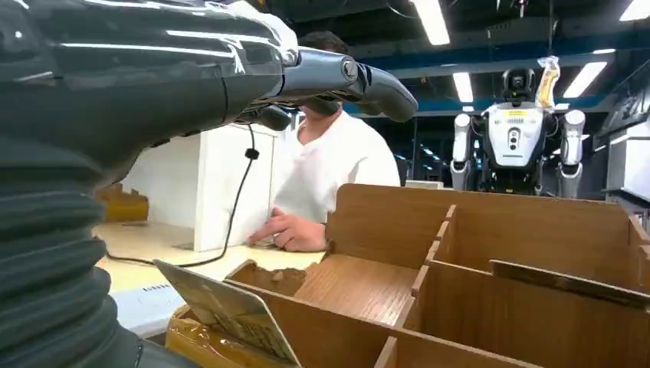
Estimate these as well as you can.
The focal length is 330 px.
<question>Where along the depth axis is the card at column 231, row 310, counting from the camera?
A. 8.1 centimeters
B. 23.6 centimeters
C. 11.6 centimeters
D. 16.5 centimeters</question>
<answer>C</answer>
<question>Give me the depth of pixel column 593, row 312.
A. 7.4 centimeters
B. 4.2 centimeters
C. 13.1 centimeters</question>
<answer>C</answer>
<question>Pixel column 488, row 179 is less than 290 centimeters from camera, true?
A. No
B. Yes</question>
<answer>B</answer>
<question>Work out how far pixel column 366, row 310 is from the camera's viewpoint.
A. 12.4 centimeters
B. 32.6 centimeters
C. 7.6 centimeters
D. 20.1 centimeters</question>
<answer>D</answer>
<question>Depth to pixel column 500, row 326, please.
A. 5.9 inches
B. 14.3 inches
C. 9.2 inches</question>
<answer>A</answer>
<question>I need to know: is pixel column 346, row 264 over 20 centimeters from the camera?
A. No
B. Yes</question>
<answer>B</answer>
